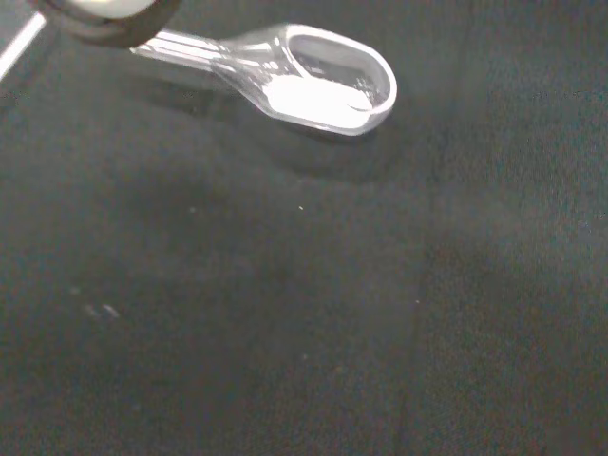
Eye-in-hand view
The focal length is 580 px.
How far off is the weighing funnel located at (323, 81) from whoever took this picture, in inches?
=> It's roughly 9.2 inches from the lens.
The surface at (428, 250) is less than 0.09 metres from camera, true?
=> no
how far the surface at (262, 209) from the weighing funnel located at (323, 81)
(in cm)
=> It's about 6.3 centimetres.
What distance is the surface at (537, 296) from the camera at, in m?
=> Maybe 0.196 metres.
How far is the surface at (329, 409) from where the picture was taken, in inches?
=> I'd estimate 6.8 inches.
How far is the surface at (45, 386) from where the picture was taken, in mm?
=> That's 173 millimetres.
